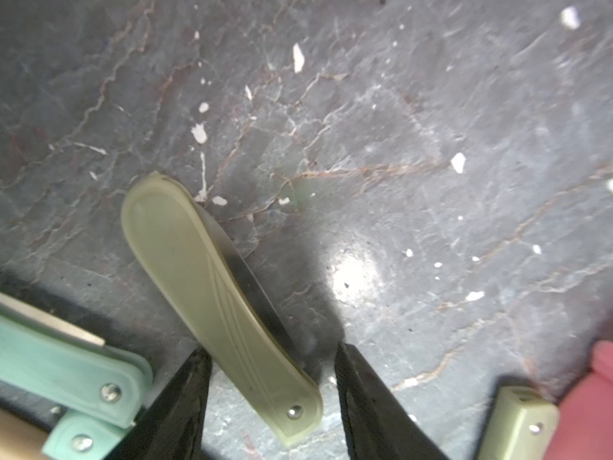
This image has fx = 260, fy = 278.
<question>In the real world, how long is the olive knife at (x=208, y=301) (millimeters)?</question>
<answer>about 98 mm</answer>
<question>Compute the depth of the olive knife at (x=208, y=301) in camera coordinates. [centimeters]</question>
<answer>about 8.3 cm</answer>
